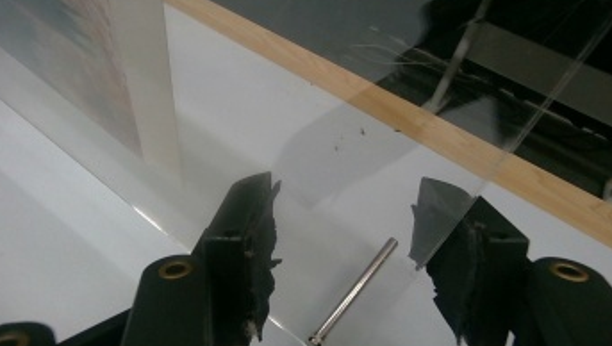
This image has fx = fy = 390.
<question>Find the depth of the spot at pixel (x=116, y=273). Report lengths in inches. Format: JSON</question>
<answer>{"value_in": 7.0}</answer>
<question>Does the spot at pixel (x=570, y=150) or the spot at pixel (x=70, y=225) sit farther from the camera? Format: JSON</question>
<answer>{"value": "spot at pixel (x=570, y=150)"}</answer>
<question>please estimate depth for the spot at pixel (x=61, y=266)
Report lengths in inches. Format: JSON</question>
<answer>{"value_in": 6.9}</answer>
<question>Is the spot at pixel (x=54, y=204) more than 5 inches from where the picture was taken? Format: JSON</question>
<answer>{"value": true}</answer>
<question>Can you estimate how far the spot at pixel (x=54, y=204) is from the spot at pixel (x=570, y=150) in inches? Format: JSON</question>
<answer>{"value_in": 80.6}</answer>
